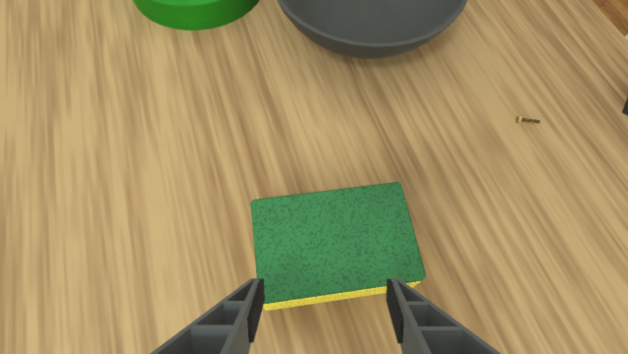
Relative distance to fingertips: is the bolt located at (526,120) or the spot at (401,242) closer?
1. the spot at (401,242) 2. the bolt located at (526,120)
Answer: 1
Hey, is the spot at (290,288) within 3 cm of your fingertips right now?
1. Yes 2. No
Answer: 2
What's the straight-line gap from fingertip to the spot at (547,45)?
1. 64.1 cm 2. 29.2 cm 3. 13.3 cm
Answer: 2
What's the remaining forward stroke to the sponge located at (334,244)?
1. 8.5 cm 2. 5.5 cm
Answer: 2
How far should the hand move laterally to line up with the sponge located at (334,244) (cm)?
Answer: 0.5 cm to the right
